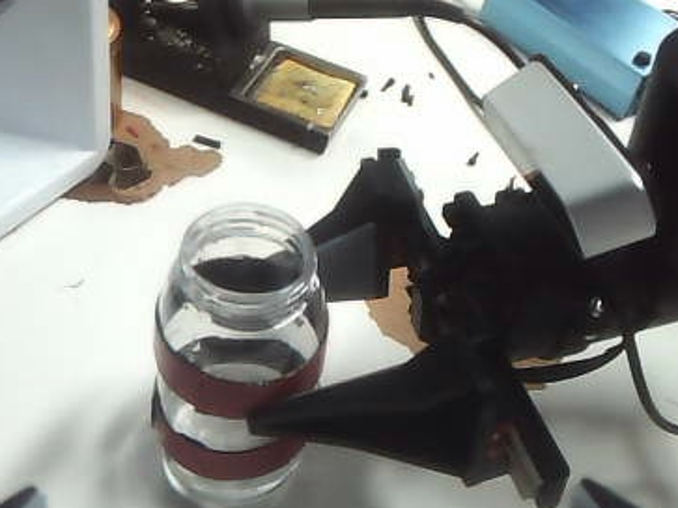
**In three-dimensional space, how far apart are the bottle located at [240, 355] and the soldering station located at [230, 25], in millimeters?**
307

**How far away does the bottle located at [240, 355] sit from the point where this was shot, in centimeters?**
27.2

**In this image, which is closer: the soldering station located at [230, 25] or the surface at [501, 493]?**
surface at [501, 493]

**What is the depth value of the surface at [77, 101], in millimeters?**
433

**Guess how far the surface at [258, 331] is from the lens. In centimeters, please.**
27.0

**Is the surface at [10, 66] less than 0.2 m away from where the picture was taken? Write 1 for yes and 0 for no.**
0

